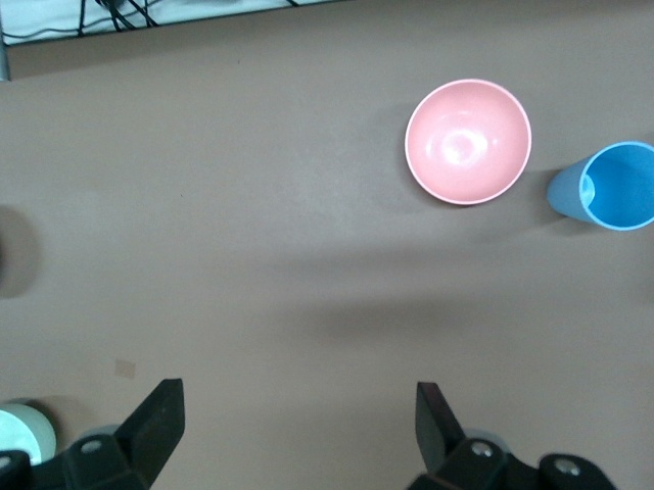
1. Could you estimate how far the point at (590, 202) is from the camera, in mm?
It's about 468 mm away.
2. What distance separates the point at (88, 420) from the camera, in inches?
Depth: 22.5 in.
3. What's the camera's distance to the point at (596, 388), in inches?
The point at (596, 388) sits about 19.4 in away.
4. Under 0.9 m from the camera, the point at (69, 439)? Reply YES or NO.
YES
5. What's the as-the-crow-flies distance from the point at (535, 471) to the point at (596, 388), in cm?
roughly 49.8 cm
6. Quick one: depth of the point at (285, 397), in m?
I'd estimate 0.537 m.
